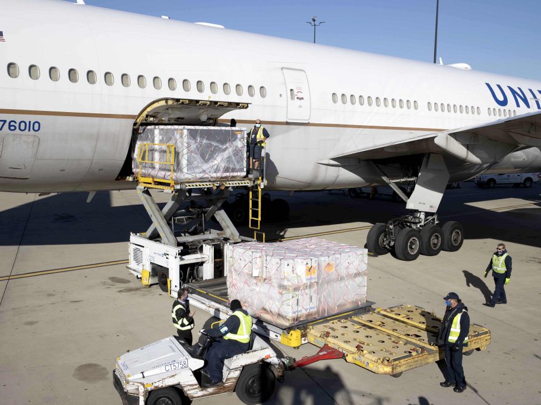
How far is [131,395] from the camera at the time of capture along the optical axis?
6.72 meters

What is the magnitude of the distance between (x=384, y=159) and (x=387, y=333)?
28.1 feet

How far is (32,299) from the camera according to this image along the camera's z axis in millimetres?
11388

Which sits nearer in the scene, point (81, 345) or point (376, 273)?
point (81, 345)

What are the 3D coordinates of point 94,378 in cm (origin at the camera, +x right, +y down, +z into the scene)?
(-255, 255, 797)

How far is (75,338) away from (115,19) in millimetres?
7211

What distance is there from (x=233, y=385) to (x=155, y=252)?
17.8 ft

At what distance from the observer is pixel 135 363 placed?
281 inches

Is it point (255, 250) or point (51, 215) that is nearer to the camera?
point (255, 250)

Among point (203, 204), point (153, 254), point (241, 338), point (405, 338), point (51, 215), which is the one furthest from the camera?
point (51, 215)

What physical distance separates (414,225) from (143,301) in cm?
809

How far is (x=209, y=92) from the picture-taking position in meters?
13.1

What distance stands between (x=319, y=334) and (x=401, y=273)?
211 inches

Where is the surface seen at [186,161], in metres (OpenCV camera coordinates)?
(-1.78, -0.87, 11.58)

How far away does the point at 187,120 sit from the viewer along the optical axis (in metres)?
13.0

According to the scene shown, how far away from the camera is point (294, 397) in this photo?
751 cm

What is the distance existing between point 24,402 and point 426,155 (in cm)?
1182

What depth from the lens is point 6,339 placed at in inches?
366

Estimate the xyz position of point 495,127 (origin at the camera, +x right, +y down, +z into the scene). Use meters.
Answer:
(5.61, -1.86, 13.49)

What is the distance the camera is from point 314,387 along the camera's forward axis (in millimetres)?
7785

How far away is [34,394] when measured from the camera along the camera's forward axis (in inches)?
294

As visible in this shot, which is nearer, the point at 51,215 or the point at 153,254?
the point at 153,254

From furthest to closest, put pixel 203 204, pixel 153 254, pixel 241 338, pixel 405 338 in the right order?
pixel 203 204, pixel 153 254, pixel 405 338, pixel 241 338
